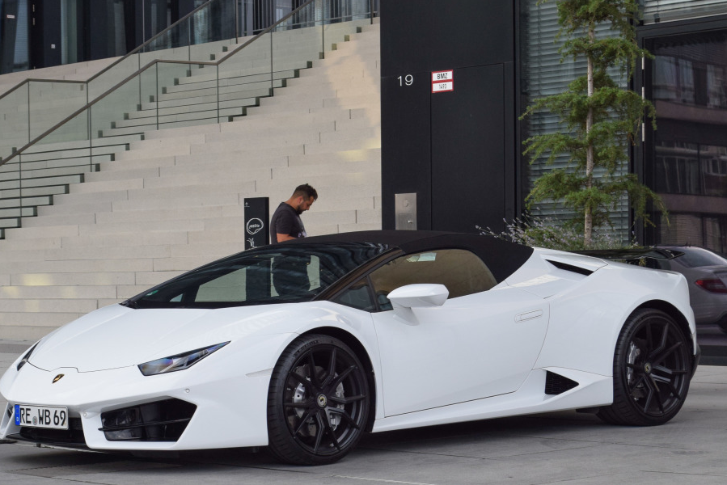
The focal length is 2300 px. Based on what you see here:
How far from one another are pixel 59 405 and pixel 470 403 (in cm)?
254

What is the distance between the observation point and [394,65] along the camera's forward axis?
2695 cm

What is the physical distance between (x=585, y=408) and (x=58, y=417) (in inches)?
151

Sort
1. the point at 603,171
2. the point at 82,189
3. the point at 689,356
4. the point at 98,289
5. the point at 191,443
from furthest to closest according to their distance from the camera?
the point at 82,189 > the point at 98,289 > the point at 603,171 > the point at 689,356 > the point at 191,443

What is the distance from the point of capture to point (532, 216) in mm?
24392

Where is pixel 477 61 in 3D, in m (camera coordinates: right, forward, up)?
(1.26, 25.55, 2.01)

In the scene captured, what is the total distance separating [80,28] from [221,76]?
72.9 ft

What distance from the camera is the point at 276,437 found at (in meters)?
11.4

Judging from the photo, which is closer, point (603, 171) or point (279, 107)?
point (603, 171)

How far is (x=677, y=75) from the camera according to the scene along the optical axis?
75.9 feet

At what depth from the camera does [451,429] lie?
14305 mm

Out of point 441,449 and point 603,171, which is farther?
point 603,171

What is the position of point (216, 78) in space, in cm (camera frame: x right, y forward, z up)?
(-261, 4073, 292)

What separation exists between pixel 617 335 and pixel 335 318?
267cm

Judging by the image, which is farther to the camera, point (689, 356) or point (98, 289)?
point (98, 289)

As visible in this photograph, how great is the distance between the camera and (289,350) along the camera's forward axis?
1151 cm

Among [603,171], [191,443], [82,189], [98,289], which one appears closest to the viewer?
[191,443]

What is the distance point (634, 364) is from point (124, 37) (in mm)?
50462

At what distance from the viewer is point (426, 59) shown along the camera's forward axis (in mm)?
26314

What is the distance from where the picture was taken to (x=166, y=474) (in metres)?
11.4

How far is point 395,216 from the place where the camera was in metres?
26.8

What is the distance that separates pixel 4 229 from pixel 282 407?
25713 mm

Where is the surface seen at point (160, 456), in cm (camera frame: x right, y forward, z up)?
(-109, 1230, -115)
